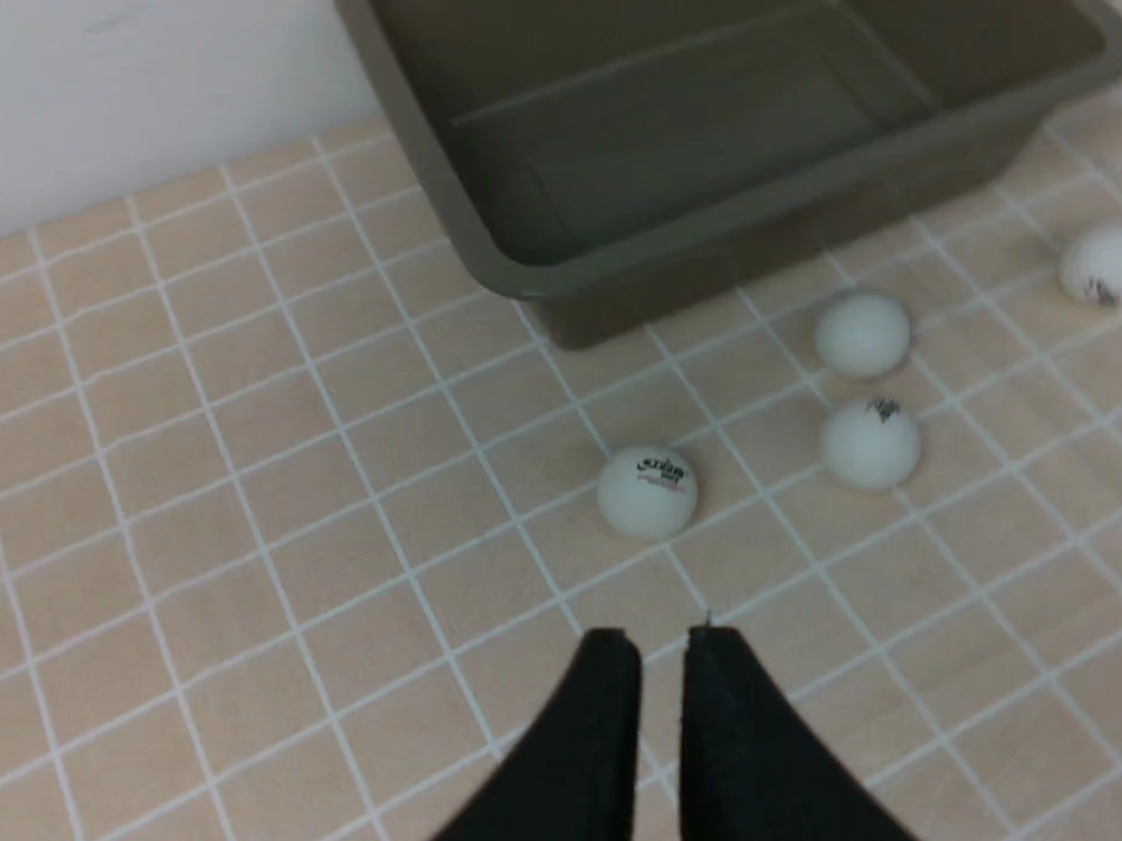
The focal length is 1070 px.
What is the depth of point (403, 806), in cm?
37.1
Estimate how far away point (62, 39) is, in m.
0.449
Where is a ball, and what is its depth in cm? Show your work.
Location: (649, 489)
Edges: (596, 493), (697, 493)
Size in the image = 697 − 596 = 101 px
True size ≈ 3.8 cm
Distance = focal length × true size / size in the image = 1070 × 3.8 / 101 = 40.3 cm
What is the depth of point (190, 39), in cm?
47.6
